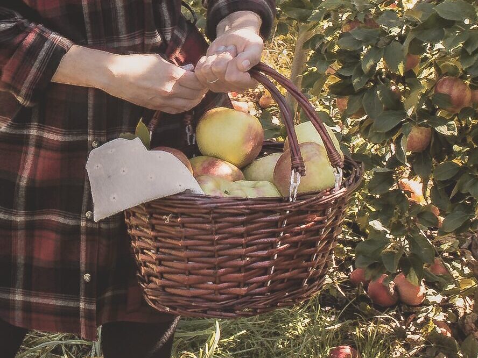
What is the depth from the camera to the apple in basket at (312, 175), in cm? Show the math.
Opposite edges: (273, 173), (334, 174)
Actual size parallel to the image plane ≈ 10.6 cm
Apparent size = √((334 − 273)² + (174 − 173)²) = 61 px
Focal length ≈ 650 px
Depth = focal length × actual size / apparent size = 650 × 10.6 / 61 = 113.0 cm
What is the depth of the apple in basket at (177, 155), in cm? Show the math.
Opposite edges: (154, 148), (193, 173)
Actual size parallel to the image plane ≈ 8.0 cm
Apparent size = √((193 − 154)² + (173 − 148)²) = 46 px
Depth = focal length × actual size / apparent size = 650 × 8.0 / 46 = 113.0 cm
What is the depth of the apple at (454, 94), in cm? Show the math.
Opposite edges: (434, 92), (471, 92)
Actual size parallel to the image plane ≈ 9.4 cm
Apparent size = 471 − 434 = 37 px
Depth = focal length × actual size / apparent size = 650 × 9.4 / 37 = 165.1 cm
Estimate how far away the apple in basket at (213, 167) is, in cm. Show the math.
Opposite edges: (191, 166), (242, 172)
Actual size parallel to the image plane ≈ 9.2 cm
Apparent size = √((242 − 191)² + (172 − 166)²) = 51 px
Depth = focal length × actual size / apparent size = 650 × 9.2 / 51 = 117.3 cm
